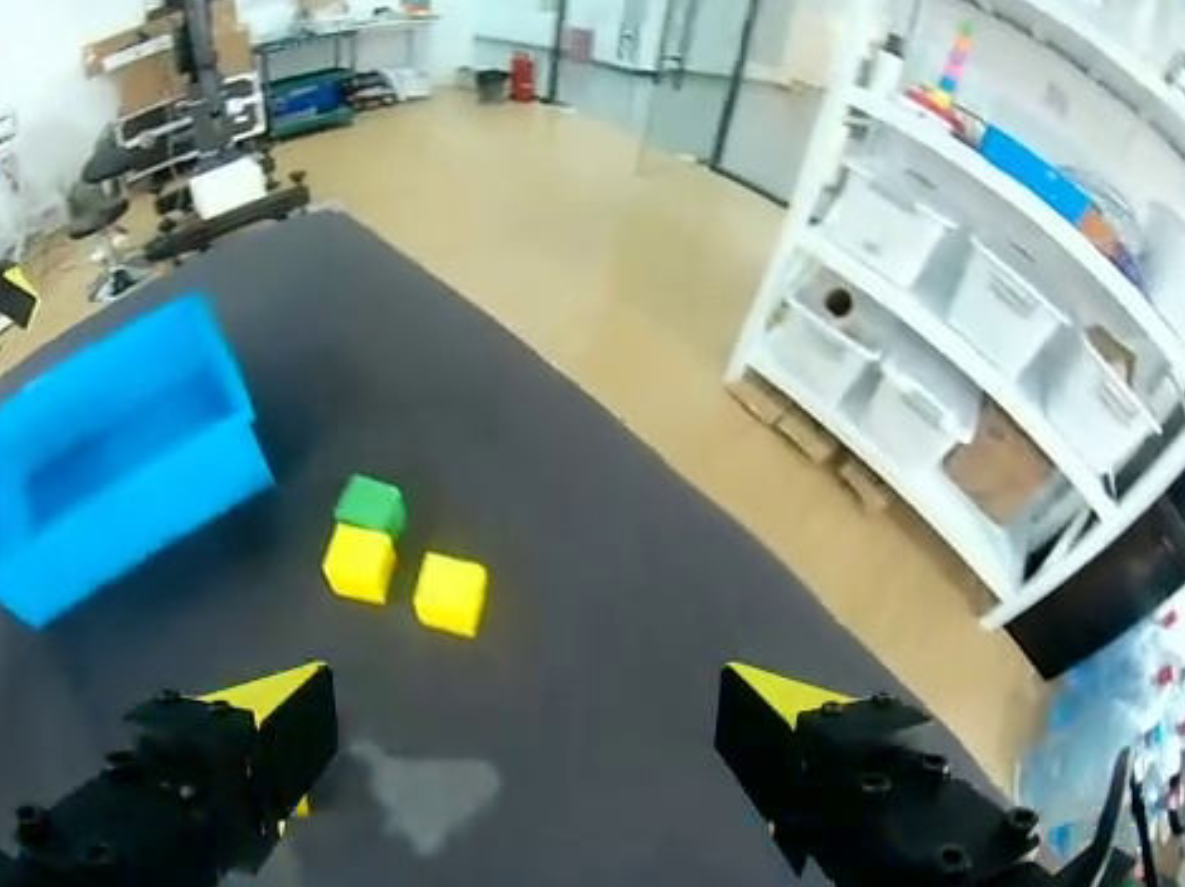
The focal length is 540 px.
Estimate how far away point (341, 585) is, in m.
0.272
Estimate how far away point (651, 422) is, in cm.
141.1
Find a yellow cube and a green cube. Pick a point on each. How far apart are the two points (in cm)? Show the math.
Yellow cube: pixel (455, 585), depth ≈ 26.6 cm
Green cube: pixel (369, 502), depth ≈ 29.1 cm
Difference across the image ≈ 6.8 cm
Depth difference = 29.1 − 26.6 = 2.5 cm
Total distance = √(difference across the image² + depth difference²) = √(6.8² + 2.5²) = 7.2 cm
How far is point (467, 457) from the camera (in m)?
0.352
